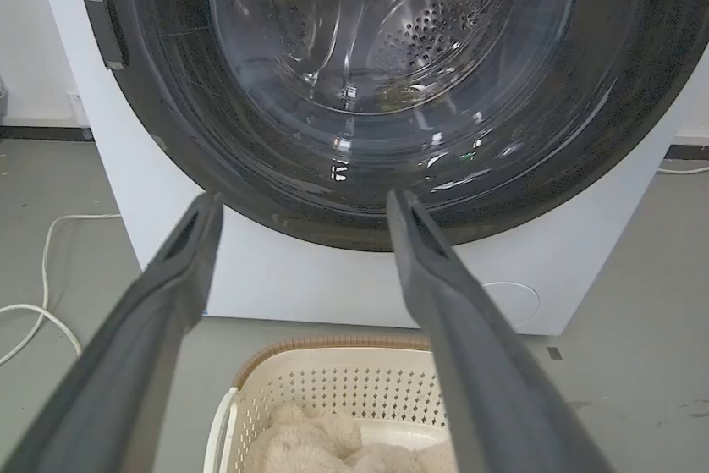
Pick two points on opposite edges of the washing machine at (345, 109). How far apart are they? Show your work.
Actual size ≈ 58.9 cm
Edges: (85, 109), (685, 109)
Size in pixels = 685 - 85 = 600 px
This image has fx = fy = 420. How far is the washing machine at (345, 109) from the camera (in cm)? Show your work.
Depth = focal length · actual size / size in pixels = 420 · 58.9 / 600 = 41.2 cm
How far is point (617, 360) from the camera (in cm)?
58.9
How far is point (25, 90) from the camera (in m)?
1.03
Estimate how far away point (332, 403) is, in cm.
49.9
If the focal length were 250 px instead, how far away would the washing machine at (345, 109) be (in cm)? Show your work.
Depth = focal length · actual size / size in pixels = 250 · 58.9 / 600 = 24.5 cm
